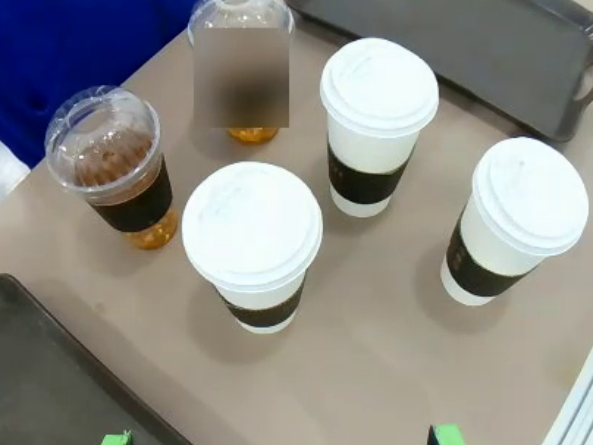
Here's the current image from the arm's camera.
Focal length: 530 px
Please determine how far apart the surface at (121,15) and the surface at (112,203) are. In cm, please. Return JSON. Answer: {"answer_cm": 31.4}
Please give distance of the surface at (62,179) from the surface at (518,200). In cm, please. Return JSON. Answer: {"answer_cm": 32.7}
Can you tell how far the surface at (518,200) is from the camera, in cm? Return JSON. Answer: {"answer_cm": 34.0}
